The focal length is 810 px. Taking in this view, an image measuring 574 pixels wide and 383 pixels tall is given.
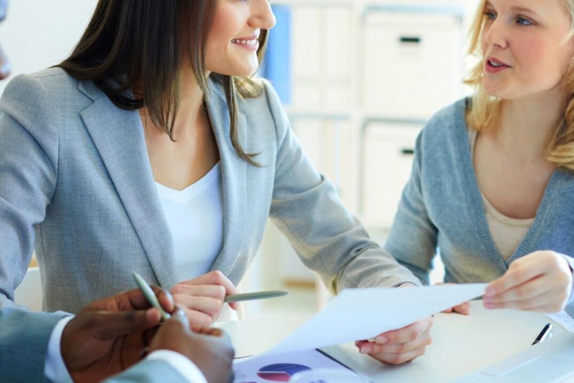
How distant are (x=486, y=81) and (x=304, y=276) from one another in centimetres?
222

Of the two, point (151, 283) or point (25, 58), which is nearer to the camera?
point (151, 283)

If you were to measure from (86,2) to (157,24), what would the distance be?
2823 mm

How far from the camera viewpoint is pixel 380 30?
10.2 feet

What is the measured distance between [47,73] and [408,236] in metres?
0.86

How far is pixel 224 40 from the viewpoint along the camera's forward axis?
147 centimetres

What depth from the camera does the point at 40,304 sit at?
1.61 m

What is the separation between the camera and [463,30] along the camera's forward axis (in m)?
3.03

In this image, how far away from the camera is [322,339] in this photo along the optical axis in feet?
3.64

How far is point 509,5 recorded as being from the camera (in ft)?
5.41

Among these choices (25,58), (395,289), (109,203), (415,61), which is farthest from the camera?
(25,58)

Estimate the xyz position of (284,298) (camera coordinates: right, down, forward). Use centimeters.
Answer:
(-1, 50, 380)

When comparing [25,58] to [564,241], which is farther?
[25,58]

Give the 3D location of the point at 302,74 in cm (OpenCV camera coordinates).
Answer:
(6, -47, 326)

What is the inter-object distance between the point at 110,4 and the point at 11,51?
2946 millimetres

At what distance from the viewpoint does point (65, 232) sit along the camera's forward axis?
1410 mm

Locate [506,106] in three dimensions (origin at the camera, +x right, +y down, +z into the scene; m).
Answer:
(0.48, -0.19, 1.78)

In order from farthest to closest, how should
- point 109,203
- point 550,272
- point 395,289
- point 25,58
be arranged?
1. point 25,58
2. point 109,203
3. point 550,272
4. point 395,289

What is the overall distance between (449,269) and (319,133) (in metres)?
1.58

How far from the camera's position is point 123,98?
1449 millimetres

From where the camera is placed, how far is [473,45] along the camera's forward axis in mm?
1853

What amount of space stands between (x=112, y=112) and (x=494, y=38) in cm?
79
